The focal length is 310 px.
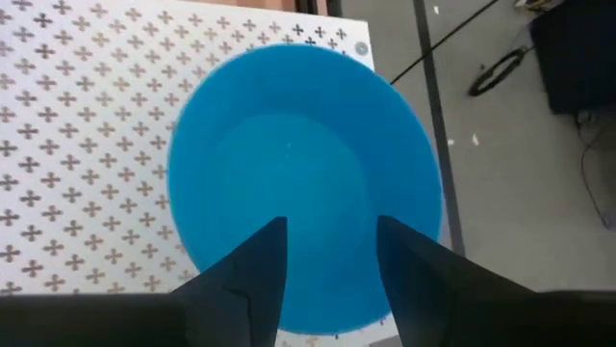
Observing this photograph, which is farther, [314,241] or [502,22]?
[502,22]

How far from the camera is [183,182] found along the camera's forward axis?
0.418ft

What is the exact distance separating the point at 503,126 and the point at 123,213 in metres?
2.011

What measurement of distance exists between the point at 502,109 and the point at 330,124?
1962 mm

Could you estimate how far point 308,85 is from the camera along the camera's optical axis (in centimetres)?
16.1

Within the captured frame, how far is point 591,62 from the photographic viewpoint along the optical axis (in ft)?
5.561

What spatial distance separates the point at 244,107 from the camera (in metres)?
0.155

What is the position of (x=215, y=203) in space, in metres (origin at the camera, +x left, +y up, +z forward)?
(0.044, -0.014, 0.151)

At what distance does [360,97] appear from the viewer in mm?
161

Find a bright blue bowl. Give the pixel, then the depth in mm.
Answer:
(303, 173), 177 mm

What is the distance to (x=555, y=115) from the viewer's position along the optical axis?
1.915 meters

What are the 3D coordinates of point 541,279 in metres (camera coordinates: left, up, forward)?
(-1.287, -0.562, 1.678)

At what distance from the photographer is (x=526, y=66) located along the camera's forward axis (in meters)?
1.886

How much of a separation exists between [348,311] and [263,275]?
8.3 centimetres

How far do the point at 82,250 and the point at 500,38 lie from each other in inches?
90.07

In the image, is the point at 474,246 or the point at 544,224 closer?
the point at 474,246

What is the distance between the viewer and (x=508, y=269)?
160.4 centimetres

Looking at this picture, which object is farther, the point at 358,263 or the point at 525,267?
the point at 525,267
